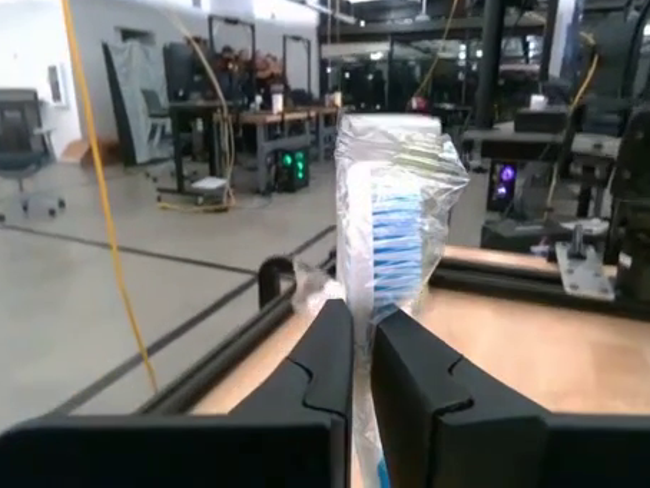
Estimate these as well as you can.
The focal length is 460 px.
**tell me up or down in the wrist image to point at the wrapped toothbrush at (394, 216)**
I'd say up.

